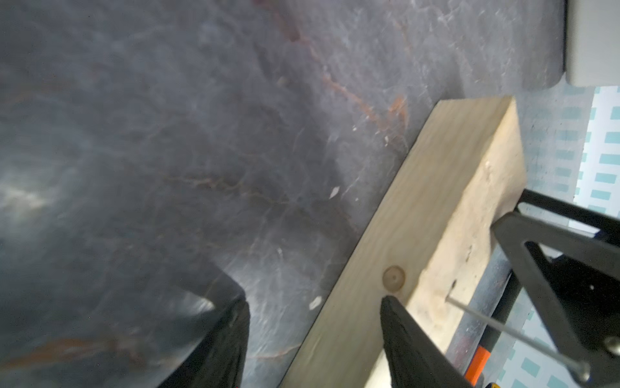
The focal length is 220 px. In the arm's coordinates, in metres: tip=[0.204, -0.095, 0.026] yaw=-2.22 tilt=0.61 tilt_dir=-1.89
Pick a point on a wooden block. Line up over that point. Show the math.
Wooden block: pixel (427, 241)
Where the gripper would land: (294, 287)
Error right in the image ≈ 0.054 m
Error up in the image ≈ 0.023 m
Image right, in the arm's axes = (cos(yaw), sin(yaw)) = (cos(-2.22), sin(-2.22)) = (-0.605, -0.797)
Image up, in the arm's axes = (-sin(yaw), cos(yaw)) = (0.797, -0.605)
Move = error right × image right + error up × image up = 0.054 × (-0.605, -0.797) + 0.023 × (0.797, -0.605) = (-0.014, -0.057) m
Goal = tip + move = (0.204, -0.095) + (-0.014, -0.057) = (0.190, -0.152) m
Length of the move = √((-0.014)² + (-0.057)²) = 0.059 m
Lined up to begin with (within 0.02 m)? 0.059 ≥ 0.02, so no
